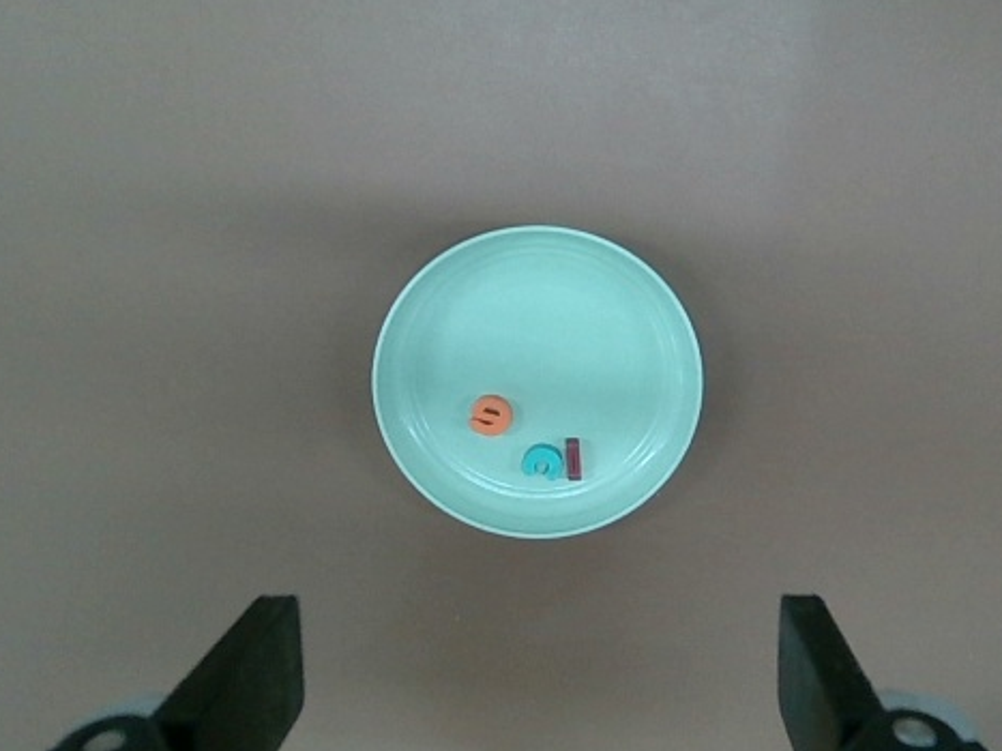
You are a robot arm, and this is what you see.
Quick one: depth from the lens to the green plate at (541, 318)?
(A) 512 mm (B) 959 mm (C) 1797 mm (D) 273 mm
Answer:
(A)
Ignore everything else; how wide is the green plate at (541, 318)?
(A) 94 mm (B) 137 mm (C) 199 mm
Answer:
(C)
